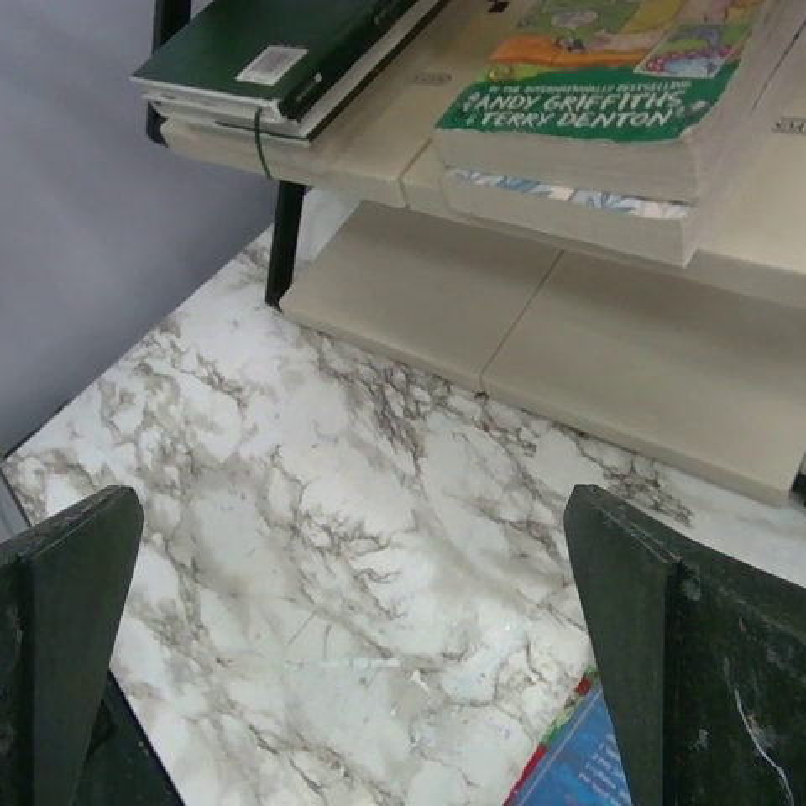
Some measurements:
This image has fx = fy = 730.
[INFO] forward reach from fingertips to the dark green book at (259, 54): 35.1 cm
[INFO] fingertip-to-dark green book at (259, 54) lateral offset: left by 6.1 cm
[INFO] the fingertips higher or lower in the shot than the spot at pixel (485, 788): higher
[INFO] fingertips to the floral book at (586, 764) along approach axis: 2.0 cm
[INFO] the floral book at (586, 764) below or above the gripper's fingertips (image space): below
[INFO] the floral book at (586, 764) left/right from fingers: right by 11.9 cm
